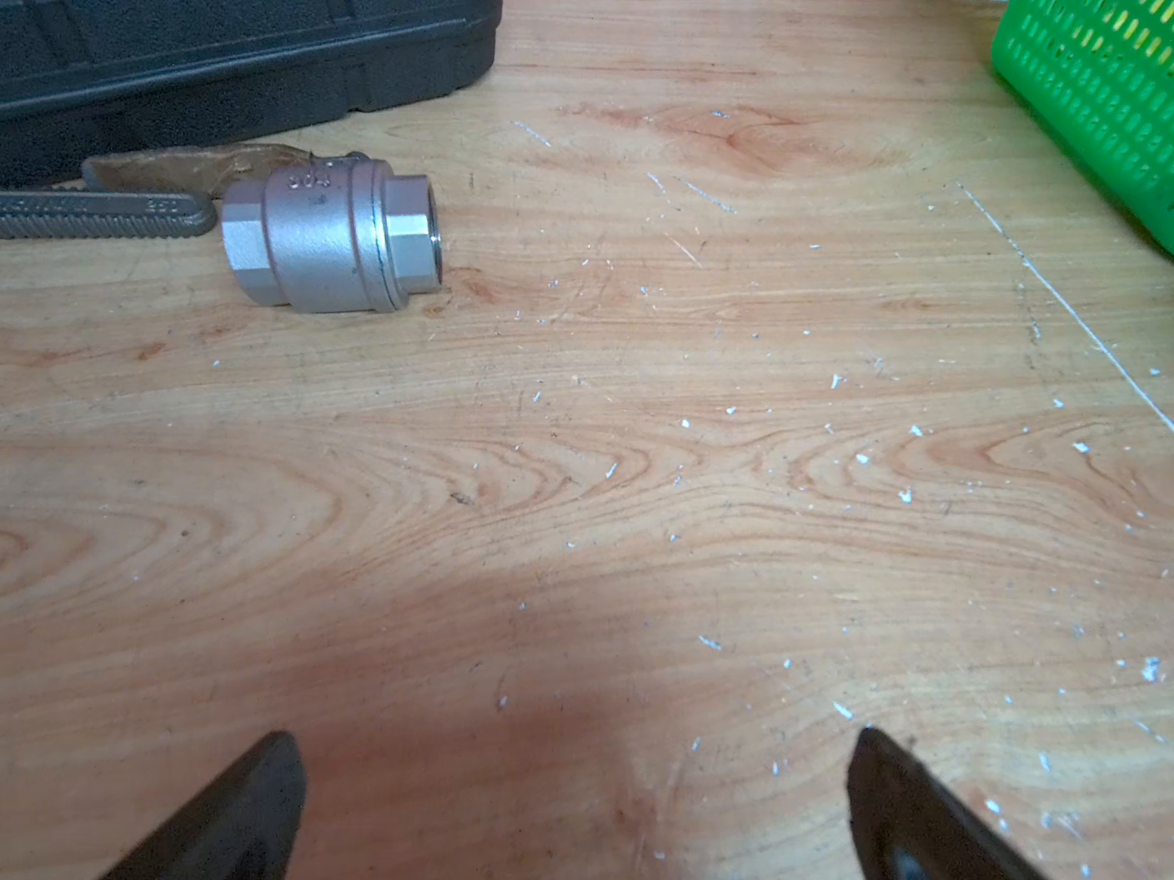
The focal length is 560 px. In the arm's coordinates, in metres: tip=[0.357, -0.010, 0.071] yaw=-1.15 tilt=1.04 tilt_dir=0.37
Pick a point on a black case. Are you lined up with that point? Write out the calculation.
Black case: pixel (106, 43)
Spot straight below the gripper: (548, 783)
Error right in the image ≈ -0.164 m
Error up in the image ≈ 0.214 m
Image right, in the arm's axes = (cos(yaw), sin(yaw)) = (cos(-1.15), sin(-1.15)) = (0.408, -0.913)
Image up, in the arm's axes = (-sin(yaw), cos(yaw)) = (0.913, 0.408)
Move = error right × image right + error up × image up = -0.164 × (0.408, -0.913) + 0.214 × (0.913, 0.408) = (0.128, 0.237) m
Goal = tip + move = (0.357, -0.010) + (0.128, 0.237) = (0.485, 0.227) m
Length of the move = √(0.128² + 0.237²) = 0.269 m
Lined up (within 0.02 m)? 0.269 ≥ 0.02, so no
